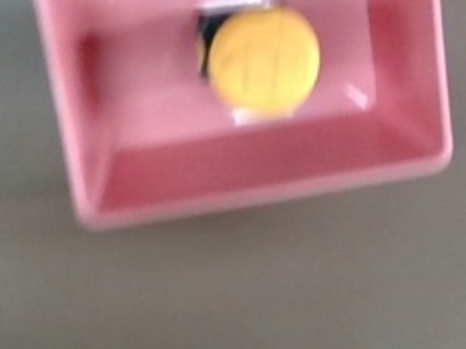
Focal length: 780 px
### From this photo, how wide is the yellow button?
1.5 inches.

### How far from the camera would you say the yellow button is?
10.6 inches.

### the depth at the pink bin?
14.0 inches.

